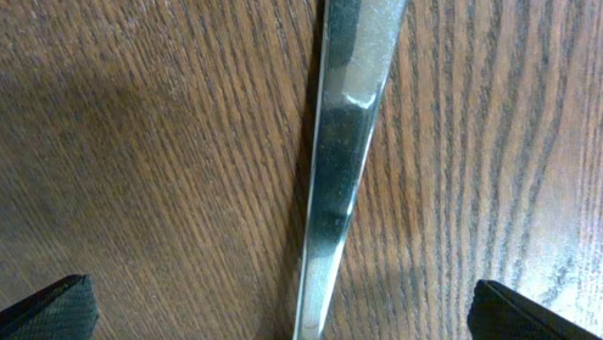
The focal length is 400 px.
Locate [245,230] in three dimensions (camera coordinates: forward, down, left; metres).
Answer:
(0.104, 0.016, 0.015)

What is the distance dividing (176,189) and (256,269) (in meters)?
0.032

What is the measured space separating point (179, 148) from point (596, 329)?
5.30 inches

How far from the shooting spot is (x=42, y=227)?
0.101 meters

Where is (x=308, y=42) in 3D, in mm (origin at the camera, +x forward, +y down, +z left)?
(83, -27, -1)

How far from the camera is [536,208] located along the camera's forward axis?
0.347 ft

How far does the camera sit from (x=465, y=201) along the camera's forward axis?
10.4cm

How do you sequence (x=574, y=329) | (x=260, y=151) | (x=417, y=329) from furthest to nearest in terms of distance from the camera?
(x=417, y=329) > (x=260, y=151) > (x=574, y=329)

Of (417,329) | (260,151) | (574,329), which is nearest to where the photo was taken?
(574,329)

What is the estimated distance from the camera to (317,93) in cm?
8.8

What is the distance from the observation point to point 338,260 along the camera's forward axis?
0.357 ft

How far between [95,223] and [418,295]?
3.61 inches

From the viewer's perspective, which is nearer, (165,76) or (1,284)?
(165,76)

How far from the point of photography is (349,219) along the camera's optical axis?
10.4 centimetres

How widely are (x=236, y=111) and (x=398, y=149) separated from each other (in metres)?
0.039

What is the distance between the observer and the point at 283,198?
0.100 m

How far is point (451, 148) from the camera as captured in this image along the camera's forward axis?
0.097m

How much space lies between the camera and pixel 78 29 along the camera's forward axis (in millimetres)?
79

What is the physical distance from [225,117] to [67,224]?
0.053m

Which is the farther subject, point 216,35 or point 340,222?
point 340,222

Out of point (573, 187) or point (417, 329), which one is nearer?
point (573, 187)

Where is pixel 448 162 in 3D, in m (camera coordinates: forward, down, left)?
(0.098, -0.002, -0.036)
